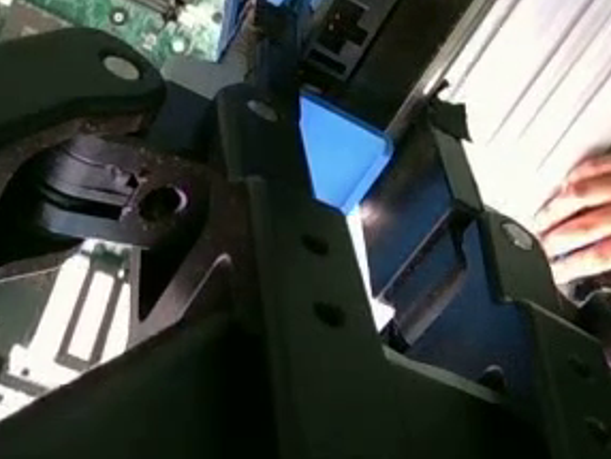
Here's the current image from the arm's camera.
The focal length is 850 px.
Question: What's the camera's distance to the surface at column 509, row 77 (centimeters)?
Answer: 54 centimetres.

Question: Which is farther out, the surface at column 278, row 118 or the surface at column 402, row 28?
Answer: The surface at column 402, row 28.

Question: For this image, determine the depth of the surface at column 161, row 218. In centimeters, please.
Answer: 12 centimetres.

